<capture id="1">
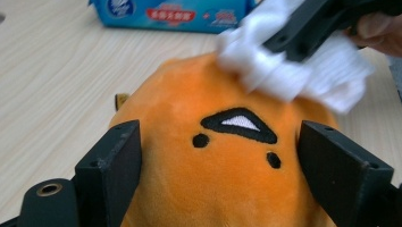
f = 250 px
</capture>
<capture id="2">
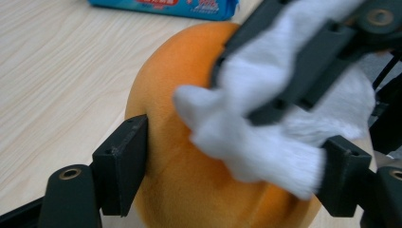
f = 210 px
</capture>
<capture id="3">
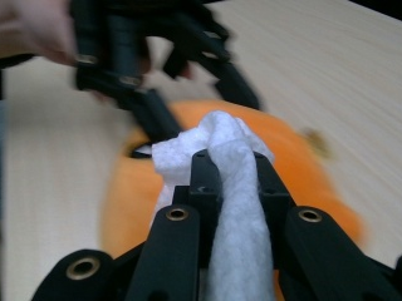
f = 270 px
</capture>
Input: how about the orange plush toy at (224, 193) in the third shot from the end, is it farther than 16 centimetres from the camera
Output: no
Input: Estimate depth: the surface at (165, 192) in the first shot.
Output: 7.9 centimetres
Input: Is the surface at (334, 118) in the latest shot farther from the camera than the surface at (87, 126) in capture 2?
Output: yes
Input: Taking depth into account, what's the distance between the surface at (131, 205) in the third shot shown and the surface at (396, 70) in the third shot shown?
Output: 38.9 centimetres
